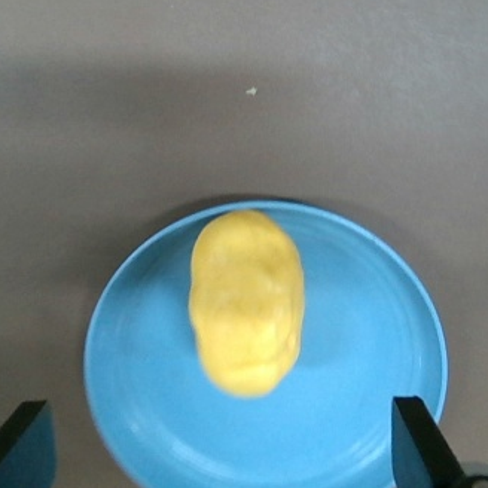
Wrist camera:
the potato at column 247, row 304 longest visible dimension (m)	0.091
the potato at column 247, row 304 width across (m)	0.055
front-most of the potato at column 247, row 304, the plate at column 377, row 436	potato
